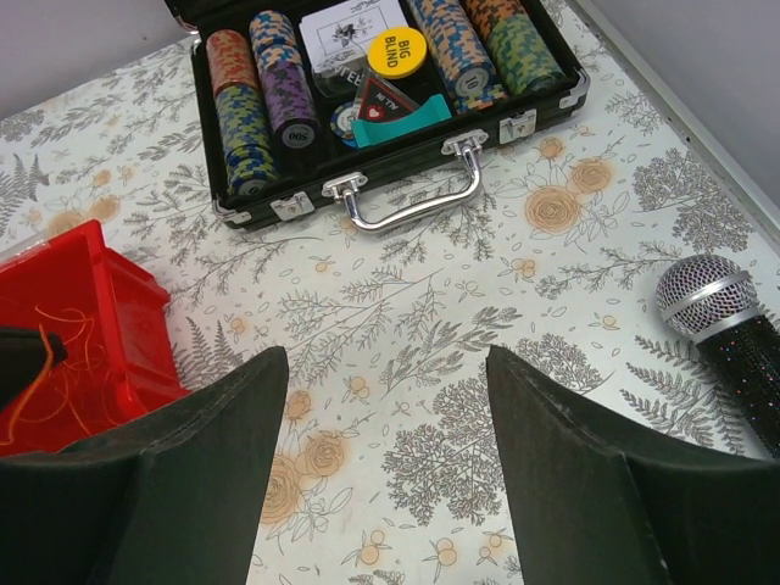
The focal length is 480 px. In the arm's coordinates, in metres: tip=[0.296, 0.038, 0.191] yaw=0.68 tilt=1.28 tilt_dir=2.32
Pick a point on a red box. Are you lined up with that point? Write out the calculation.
Red box: pixel (71, 287)
Going straight down, the gripper lands at: (444, 432)
Gap right in the image ≈ -0.275 m
Gap up in the image ≈ 0.107 m
Image right, in the arm's axes = (cos(yaw), sin(yaw)) = (cos(0.68), sin(0.68)) = (0.778, 0.629)
Image up, in the arm's axes = (-sin(yaw), cos(yaw)) = (-0.629, 0.778)
Move = gap right * image right + gap up * image up = -0.275 * (0.778, 0.629) + 0.107 * (-0.629, 0.778) = (-0.281, -0.090) m
Target = tip + move = (0.296, 0.038) + (-0.281, -0.090) = (0.015, -0.052) m
Length of the move = sqrt((-0.281)^2 + (-0.090)^2) = 0.295 m
Lined up (within 0.02 m)? 0.295 >= 0.02, so no
